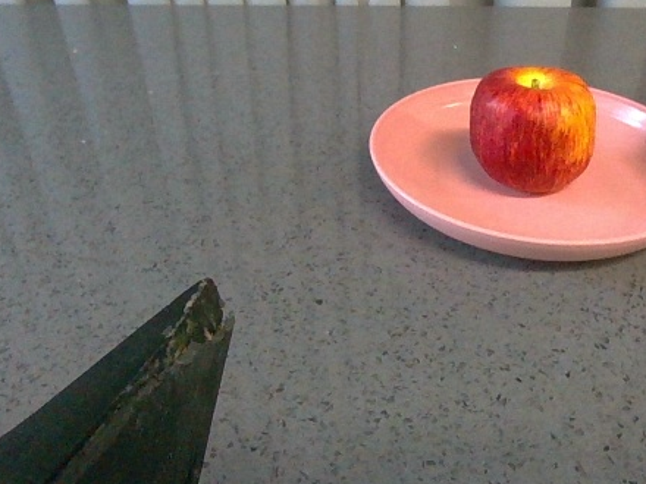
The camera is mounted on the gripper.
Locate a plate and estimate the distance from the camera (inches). (435,172), 13.8 inches
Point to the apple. (533,128)
